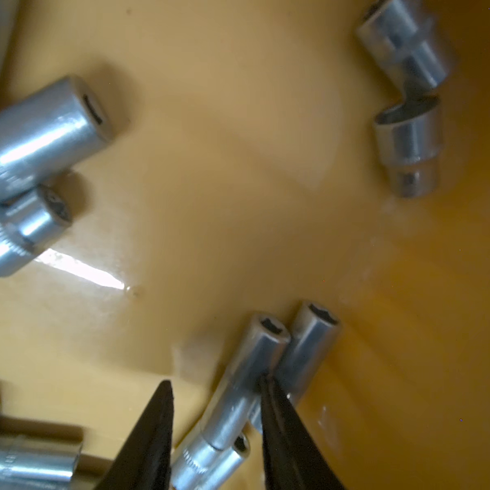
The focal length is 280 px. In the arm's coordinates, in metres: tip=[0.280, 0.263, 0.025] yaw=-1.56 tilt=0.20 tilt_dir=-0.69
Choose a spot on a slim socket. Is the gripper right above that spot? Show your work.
Slim socket: pixel (248, 373)
Going straight down, the gripper lands at: (224, 396)
Error right in the picture: about 0.008 m
Error up in the picture: about 0.010 m
Picture right, in the arm's axes = (cos(yaw), sin(yaw)) = (cos(-1.56), sin(-1.56)) = (0.011, -1.000)
Picture up, in the arm's axes = (-sin(yaw), cos(yaw)) = (1.000, 0.011)
Move = error right * picture right + error up * picture up = 0.008 * (0.011, -1.000) + 0.010 * (1.000, 0.011) = (0.010, -0.008) m
New position = tip + move = (0.280, 0.263) + (0.010, -0.008) = (0.290, 0.255) m
Length of the move = sqrt(0.010^2 + (-0.008)^2) = 0.013 m
Lined up (within 0.02 m)? 0.013 < 0.02, so yes
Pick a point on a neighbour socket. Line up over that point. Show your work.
Neighbour socket: pixel (308, 339)
Going straight down, the gripper lands at: (224, 396)
Error right in the picture: about 0.028 m
Error up in the picture: about 0.021 m
Picture right, in the arm's axes = (cos(yaw), sin(yaw)) = (cos(-1.56), sin(-1.56)) = (0.011, -1.000)
Picture up, in the arm's axes = (-sin(yaw), cos(yaw)) = (1.000, 0.011)
Move = error right * picture right + error up * picture up = 0.028 * (0.011, -1.000) + 0.021 * (1.000, 0.011) = (0.021, -0.028) m
New position = tip + move = (0.280, 0.263) + (0.021, -0.028) = (0.301, 0.235) m
Length of the move = sqrt(0.021^2 + (-0.028)^2) = 0.035 m
Lined up before moving (within 0.02 m)? 0.035 >= 0.02, so no
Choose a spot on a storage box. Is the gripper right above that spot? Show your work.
Storage box: pixel (223, 169)
Going straight down, the gripper lands at: (224, 396)
Error right in the picture: about 0.001 m
Error up in the picture: about 0.071 m
Picture right, in the arm's axes = (cos(yaw), sin(yaw)) = (cos(-1.56), sin(-1.56)) = (0.011, -1.000)
Picture up, in the arm's axes = (-sin(yaw), cos(yaw)) = (1.000, 0.011)
Move = error right * picture right + error up * picture up = 0.001 * (0.011, -1.000) + 0.071 * (1.000, 0.011) = (0.071, 0.000) m
New position = tip + move = (0.280, 0.263) + (0.071, 0.000) = (0.351, 0.263) m
Length of the move = sqrt(0.071^2 + 0.000^2) = 0.071 m
Lined up (within 0.02 m)? 0.071 >= 0.02, so no
